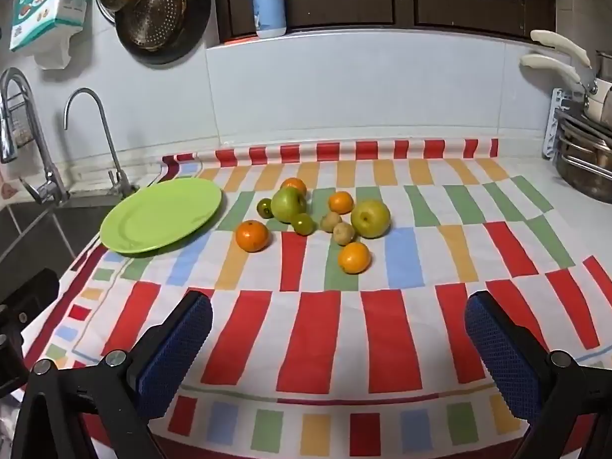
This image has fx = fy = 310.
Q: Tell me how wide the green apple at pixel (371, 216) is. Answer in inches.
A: 1.9 inches
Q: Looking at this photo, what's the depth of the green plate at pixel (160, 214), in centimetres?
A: 45.3 centimetres
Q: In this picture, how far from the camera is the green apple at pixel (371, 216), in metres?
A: 0.370 metres
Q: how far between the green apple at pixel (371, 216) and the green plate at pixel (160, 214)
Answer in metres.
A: 0.347 metres
